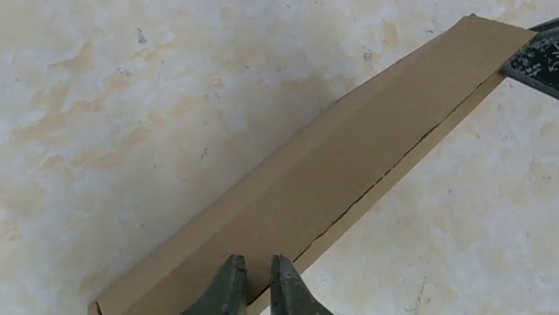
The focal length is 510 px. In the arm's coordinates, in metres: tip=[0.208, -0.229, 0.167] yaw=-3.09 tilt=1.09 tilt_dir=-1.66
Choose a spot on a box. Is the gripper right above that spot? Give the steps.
Box: pixel (303, 196)
Going straight down, the gripper lands at: (255, 269)
Gap right in the image ≈ 0.019 m
Gap up in the image ≈ 0.026 m
Image right, in the arm's axes = (cos(yaw), sin(yaw)) = (cos(-3.09), sin(-3.09)) = (-0.999, -0.052)
Image up, in the arm's axes = (-sin(yaw), cos(yaw)) = (0.052, -0.999)
Move = gap right × image right + gap up × image up = 0.019 × (-0.999, -0.052) + 0.026 × (0.052, -0.999) = (-0.018, -0.027) m
Target = tip + move = (0.208, -0.229) + (-0.018, -0.027) = (0.190, -0.256) m
Length of the move = √((-0.018)² + (-0.027)²) = 0.032 m
Lined up (within 0.02 m)? 0.032 ≥ 0.02, so no
